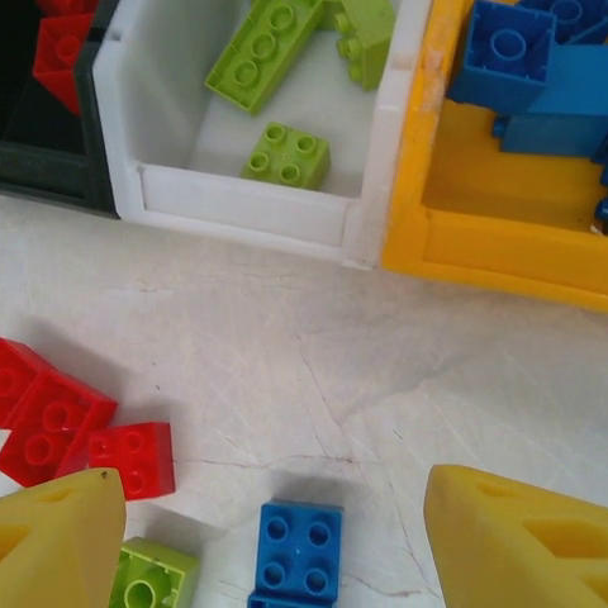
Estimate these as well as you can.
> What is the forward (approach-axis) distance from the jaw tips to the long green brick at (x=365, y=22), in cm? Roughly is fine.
19 cm
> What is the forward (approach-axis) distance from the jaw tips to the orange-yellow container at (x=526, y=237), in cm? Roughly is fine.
10 cm
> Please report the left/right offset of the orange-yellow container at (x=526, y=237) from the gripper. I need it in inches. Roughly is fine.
4 in to the right
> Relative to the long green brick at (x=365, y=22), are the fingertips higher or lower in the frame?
lower
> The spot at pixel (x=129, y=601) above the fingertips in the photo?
no
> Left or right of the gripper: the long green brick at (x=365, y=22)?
right
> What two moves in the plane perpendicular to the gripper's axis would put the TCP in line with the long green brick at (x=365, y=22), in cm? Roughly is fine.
4 cm to the right; 9 cm up
